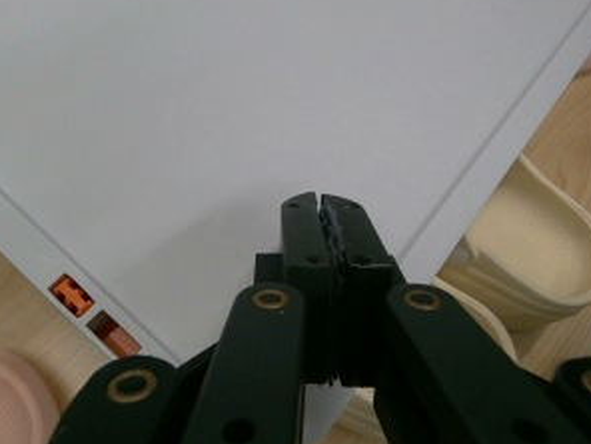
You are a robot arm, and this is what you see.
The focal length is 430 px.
Q: From the camera, how far is the surface at (450, 29)?
A: 6.2 inches
Q: how much farther is the surface at (198, 177) compared to the surface at (336, 311)
A: 1.1 inches
Q: Tell me how far into the scene the shelf at (182, 107) sits, measured from the camera.
A: 4.5 inches
Q: Which lies at the greater depth: the surface at (16, 65) or the surface at (274, 13)?
A: The surface at (274, 13)
Q: The surface at (404, 155) and the surface at (568, 61): how much farther off is the second one?
A: 1.5 inches
Q: Roughly how far is the surface at (274, 13) from the shelf at (182, 107) in the actual scene?
A: 2.2 inches
